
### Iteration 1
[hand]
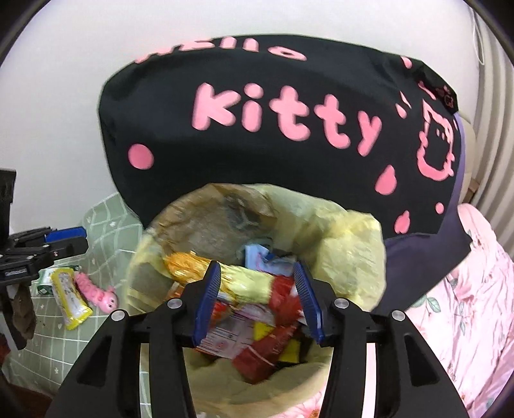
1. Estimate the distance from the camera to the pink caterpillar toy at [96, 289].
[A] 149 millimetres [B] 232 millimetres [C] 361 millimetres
[B]

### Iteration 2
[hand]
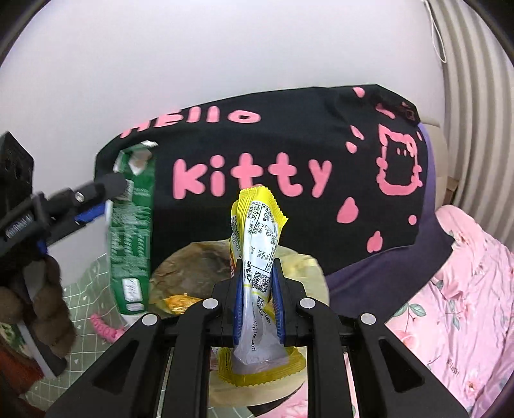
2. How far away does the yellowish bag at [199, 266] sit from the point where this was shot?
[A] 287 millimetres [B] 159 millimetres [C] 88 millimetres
[A]
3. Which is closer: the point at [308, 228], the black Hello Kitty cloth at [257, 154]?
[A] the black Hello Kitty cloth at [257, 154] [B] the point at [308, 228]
[A]
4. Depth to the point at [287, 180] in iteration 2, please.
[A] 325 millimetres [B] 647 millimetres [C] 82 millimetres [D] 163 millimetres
[A]
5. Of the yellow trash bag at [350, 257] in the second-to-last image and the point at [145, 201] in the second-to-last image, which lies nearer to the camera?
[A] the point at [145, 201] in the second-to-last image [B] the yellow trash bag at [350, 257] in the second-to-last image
[B]
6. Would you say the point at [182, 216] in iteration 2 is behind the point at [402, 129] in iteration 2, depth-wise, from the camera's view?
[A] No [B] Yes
[A]
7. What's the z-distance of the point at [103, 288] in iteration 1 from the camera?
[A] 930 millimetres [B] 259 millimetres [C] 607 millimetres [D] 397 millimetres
[B]
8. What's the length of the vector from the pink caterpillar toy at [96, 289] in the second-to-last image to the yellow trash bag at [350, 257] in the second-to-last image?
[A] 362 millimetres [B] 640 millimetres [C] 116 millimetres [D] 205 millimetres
[A]
